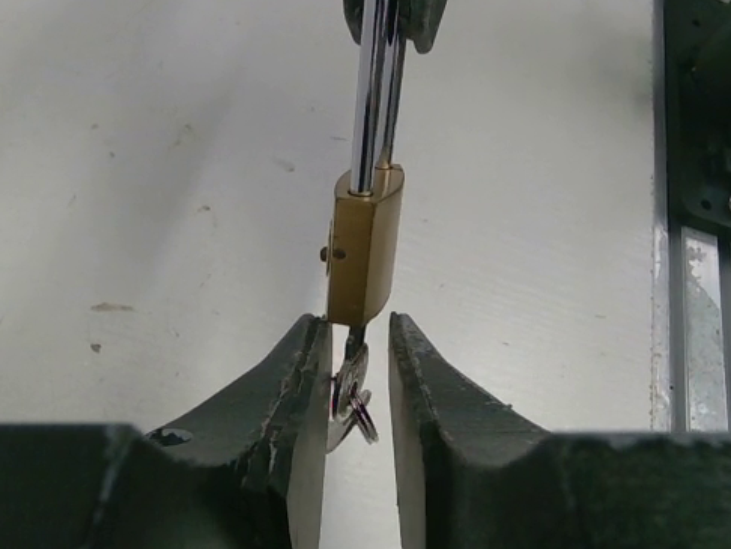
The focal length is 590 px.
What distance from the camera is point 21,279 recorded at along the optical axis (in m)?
0.226

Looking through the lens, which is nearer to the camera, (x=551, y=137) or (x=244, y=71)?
(x=244, y=71)

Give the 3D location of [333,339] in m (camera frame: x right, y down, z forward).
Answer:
(-0.007, 0.015, 0.137)

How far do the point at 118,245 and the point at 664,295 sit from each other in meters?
0.255

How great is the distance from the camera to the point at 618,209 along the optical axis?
0.304 m

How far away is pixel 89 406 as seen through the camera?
214mm

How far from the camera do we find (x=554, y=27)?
1.137ft

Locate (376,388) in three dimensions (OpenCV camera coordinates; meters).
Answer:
(0.004, 0.046, 0.240)

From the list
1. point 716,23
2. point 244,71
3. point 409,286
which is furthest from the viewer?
point 716,23

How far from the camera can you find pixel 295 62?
294 mm

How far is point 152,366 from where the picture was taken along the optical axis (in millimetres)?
224

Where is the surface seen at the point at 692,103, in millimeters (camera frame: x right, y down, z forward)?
(188, -98, 335)

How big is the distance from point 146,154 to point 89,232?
0.044 meters

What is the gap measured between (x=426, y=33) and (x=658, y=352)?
229mm

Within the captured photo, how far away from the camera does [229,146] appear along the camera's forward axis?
0.268m

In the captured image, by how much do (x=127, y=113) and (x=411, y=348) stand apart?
0.679 feet

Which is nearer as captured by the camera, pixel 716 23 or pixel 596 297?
pixel 596 297

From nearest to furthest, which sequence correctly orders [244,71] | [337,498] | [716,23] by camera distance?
[337,498] → [244,71] → [716,23]

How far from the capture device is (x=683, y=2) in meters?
0.375

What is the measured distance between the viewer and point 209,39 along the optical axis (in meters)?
0.288

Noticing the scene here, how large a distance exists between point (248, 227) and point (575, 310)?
0.503ft

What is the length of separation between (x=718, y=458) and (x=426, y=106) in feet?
0.935

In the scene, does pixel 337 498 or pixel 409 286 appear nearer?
pixel 337 498
